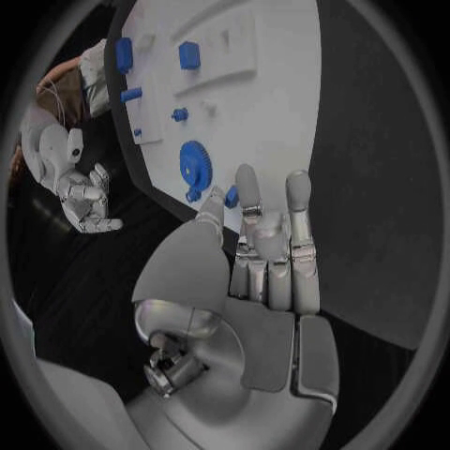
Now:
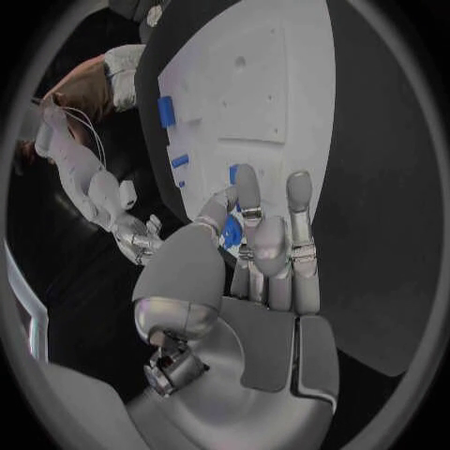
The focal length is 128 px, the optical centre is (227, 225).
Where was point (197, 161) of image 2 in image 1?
[151, 92]
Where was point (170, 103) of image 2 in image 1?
[128, 45]
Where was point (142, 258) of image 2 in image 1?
[85, 223]
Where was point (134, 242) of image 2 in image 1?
[71, 196]
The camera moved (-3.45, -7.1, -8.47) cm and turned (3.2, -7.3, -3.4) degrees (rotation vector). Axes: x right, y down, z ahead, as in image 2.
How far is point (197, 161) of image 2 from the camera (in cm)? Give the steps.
Match in image 1: (151, 92)
Lens distortion: too large to triangulate
Depth ≈ 25.9 cm
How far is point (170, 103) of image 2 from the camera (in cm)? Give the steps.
Match in image 1: (128, 45)
Lens distortion: too large to triangulate
Depth ≈ 22.9 cm
